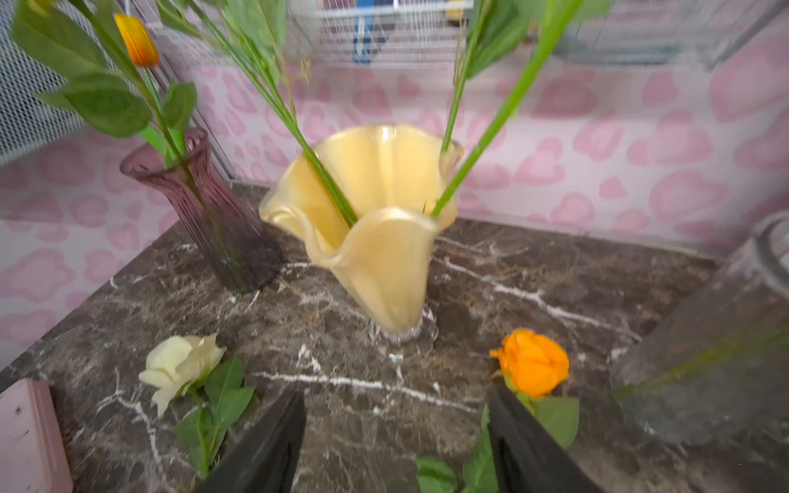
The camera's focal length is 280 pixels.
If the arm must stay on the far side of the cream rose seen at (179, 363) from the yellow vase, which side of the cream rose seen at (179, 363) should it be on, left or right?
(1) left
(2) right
1
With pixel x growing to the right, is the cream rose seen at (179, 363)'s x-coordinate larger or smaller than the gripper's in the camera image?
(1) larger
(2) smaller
2
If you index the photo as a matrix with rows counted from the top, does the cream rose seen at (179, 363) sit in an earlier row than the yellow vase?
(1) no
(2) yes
1
